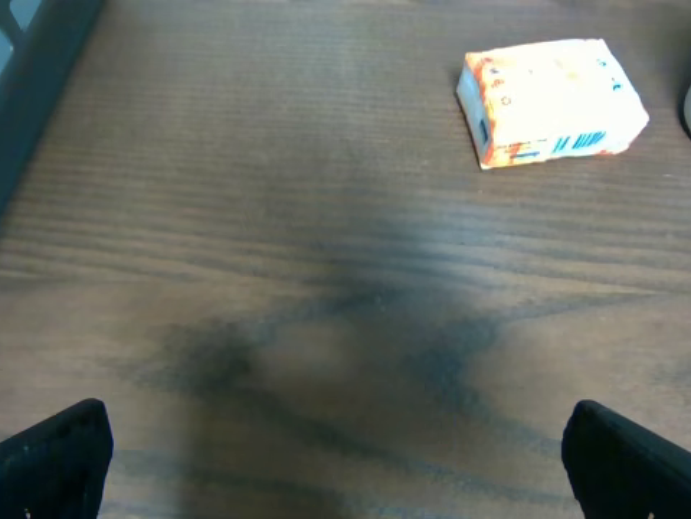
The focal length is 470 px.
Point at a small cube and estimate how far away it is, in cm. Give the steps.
Pixel: (552, 105)
Edge pixels: (545, 42), (559, 158)
Apparent size = sqrt((559 - 545)^2 + (158 - 42)^2) = 117 px
Real size ≈ 5.6 cm
Depth = focal length * real size / apparent size = 470 * 5.6 / 117 = 22.5 cm
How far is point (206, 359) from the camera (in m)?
0.190
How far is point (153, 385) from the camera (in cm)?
18.6
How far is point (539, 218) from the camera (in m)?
0.216
